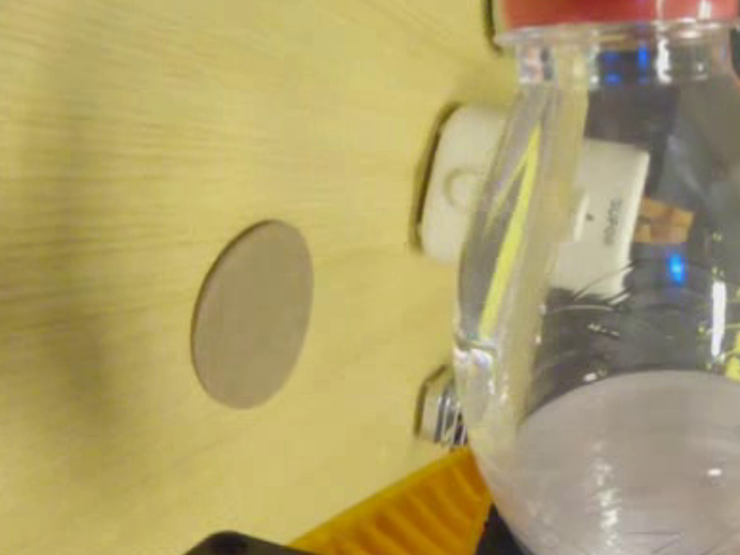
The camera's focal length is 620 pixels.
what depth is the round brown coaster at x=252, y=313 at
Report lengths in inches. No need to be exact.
16 inches.
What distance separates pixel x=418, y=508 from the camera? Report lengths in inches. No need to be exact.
5 inches.
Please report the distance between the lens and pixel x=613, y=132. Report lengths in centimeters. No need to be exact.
8 centimeters.
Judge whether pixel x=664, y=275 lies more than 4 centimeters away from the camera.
Yes.
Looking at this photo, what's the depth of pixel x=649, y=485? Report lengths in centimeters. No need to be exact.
8 centimeters.
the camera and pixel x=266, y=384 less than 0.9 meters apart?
Yes.
